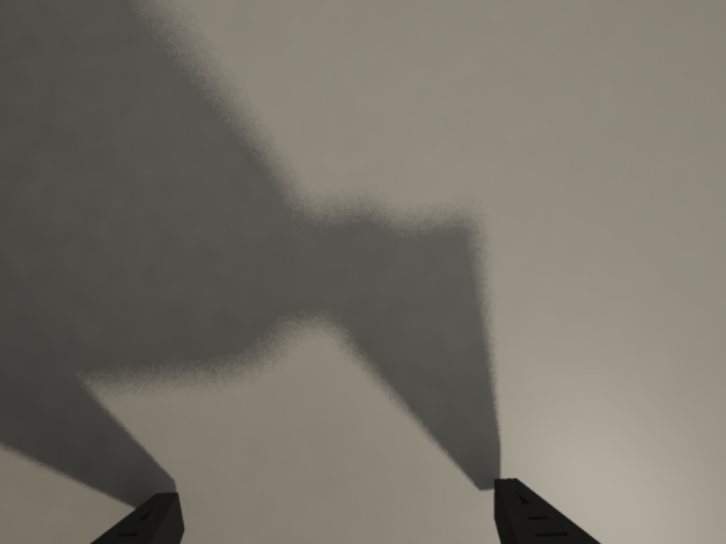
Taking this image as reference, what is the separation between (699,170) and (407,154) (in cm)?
5.5

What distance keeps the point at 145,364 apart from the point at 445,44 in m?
0.083

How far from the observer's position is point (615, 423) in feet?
0.414

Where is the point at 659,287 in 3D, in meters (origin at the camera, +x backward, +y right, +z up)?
(-0.117, 0.058, -0.003)

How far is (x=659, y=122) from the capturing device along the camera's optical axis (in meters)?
0.107

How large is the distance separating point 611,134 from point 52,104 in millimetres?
99

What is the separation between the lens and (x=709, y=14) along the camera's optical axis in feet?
0.334

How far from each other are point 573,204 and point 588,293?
0.019 metres

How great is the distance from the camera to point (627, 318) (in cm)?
11.9

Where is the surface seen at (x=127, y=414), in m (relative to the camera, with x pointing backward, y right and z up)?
(-0.122, -0.048, -0.029)

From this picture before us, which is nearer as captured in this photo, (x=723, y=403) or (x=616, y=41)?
(x=616, y=41)

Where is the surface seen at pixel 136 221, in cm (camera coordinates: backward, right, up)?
(-10.9, -4.2, 0.9)

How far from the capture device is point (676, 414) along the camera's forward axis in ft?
0.414

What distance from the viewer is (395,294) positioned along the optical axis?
0.116 metres

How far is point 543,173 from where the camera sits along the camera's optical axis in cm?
10.9

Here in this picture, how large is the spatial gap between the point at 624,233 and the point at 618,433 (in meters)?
0.044

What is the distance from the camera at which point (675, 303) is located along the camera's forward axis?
0.118 meters

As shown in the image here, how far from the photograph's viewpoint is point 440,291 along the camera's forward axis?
116mm
